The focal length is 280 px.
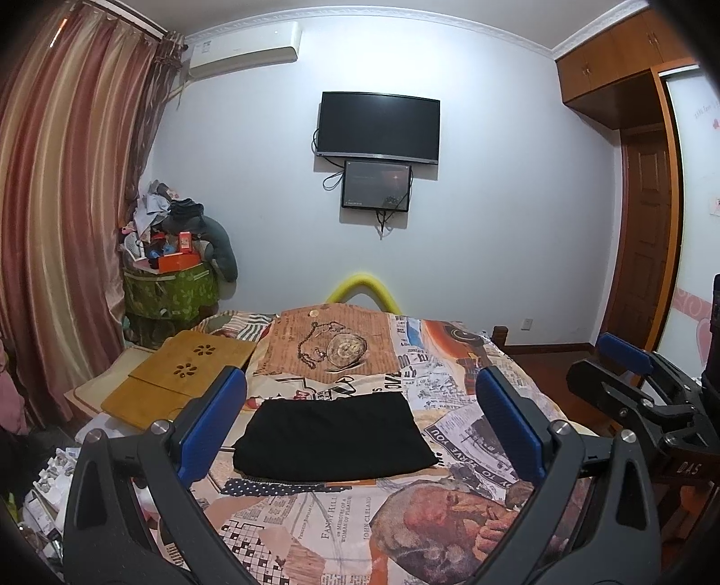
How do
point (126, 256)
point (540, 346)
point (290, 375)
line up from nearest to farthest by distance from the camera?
point (290, 375)
point (126, 256)
point (540, 346)

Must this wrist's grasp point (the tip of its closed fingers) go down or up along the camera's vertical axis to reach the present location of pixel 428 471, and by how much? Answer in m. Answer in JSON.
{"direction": "down", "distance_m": 0.241}

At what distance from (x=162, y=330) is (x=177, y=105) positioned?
1.682 metres

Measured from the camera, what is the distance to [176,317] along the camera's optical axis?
4.458 feet

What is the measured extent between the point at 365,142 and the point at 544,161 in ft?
4.194

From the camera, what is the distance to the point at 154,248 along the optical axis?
1381 mm

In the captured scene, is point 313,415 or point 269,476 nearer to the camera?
point 269,476

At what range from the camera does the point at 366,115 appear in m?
1.409

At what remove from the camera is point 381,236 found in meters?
1.681

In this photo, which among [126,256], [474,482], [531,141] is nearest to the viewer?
[474,482]

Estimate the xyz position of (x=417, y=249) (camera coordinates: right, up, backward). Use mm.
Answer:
(361, 267, -1698)

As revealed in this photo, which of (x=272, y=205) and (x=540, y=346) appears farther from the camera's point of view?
(x=540, y=346)

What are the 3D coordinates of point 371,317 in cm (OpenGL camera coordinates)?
(4.1, -9.4, -103.4)

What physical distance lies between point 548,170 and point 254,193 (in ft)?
6.717

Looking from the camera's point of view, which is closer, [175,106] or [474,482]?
[474,482]

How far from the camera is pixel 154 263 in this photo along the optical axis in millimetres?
1289

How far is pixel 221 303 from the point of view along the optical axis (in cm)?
181.8

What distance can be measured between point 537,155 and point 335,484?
2.127 m

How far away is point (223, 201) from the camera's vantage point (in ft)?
5.323

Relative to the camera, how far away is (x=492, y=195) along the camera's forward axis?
158.4cm

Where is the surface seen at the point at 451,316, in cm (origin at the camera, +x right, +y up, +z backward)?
(62.0, -16.6, -182.0)

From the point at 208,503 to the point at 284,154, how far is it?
5.746 feet

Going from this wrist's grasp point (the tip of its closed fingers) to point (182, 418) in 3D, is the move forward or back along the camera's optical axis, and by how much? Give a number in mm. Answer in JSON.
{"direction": "back", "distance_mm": 57}

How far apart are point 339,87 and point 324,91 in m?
0.099

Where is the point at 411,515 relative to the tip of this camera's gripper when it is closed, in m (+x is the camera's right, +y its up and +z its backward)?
(0.064, -0.241, -0.125)

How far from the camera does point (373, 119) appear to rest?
1415 millimetres

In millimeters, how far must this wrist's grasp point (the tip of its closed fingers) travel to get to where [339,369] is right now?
697
